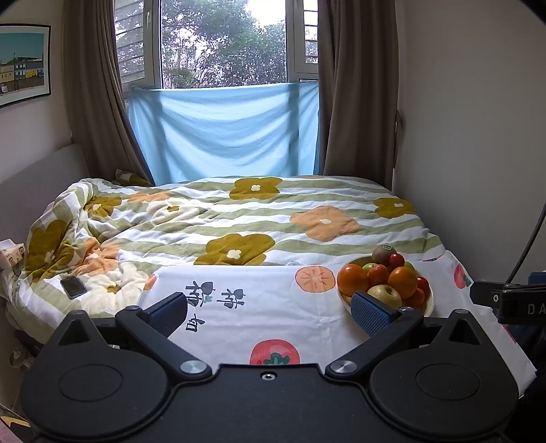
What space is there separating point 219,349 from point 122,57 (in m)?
1.914

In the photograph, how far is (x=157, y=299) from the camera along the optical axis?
46.5 cm

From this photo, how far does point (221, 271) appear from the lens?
1.784 feet

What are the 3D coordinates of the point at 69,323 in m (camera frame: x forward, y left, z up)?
(0.071, 0.077, -0.034)

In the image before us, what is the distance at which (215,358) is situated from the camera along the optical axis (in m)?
0.361

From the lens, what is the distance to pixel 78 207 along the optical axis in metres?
0.917

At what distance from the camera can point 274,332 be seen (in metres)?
0.407

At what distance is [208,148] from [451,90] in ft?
5.021

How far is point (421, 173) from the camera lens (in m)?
1.224

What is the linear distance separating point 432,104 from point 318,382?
4.780 feet

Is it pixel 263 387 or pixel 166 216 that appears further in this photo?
pixel 166 216

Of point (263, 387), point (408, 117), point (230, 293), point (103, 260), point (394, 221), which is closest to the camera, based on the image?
point (263, 387)

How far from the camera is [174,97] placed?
1.450 meters

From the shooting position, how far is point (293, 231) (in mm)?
1006

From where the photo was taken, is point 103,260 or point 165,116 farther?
point 165,116

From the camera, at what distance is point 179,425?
0.133 feet

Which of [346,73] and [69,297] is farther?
[346,73]

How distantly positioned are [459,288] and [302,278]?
0.366 m

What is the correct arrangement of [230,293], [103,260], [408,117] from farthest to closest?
[408,117], [103,260], [230,293]

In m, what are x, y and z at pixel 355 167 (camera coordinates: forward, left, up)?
(1.598, -0.582, 0.465)

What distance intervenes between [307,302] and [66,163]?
1.651 m

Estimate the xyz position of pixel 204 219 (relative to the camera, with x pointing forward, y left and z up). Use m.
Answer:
(1.136, 0.293, 0.079)

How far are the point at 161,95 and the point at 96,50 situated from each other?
61.7 centimetres
